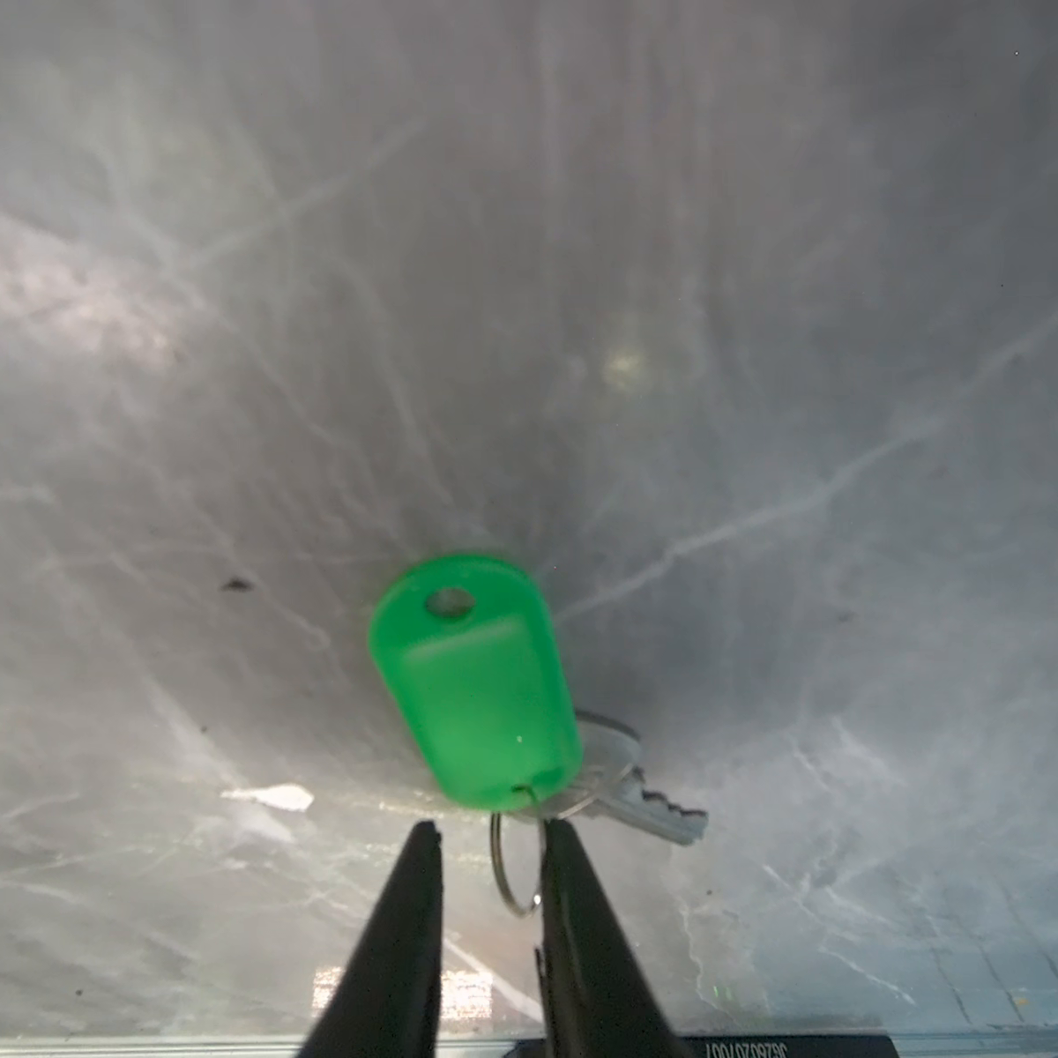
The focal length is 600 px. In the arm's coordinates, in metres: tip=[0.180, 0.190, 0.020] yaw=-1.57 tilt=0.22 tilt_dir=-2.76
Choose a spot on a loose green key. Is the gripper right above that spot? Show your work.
Loose green key: pixel (476, 677)
Spot straight below the gripper: (480, 798)
Offset right in the picture ≈ -0.001 m
Offset up in the picture ≈ 0.035 m
Picture right, in the arm's axes = (cos(yaw), sin(yaw)) = (cos(-1.57), sin(-1.57)) = (0.001, -1.000)
Picture up, in the arm's axes = (-sin(yaw), cos(yaw)) = (1.000, 0.001)
Move = offset right · picture right + offset up · picture up = -0.001 · (0.001, -1.000) + 0.035 · (1.000, 0.001) = (0.035, 0.001) m
Target = tip + move = (0.180, 0.190) + (0.035, 0.001) = (0.215, 0.191) m
Length of the move = √(0.035² + 0.001²) = 0.035 m
Lined up (within 0.02 m)? 0.035 ≥ 0.02, so no
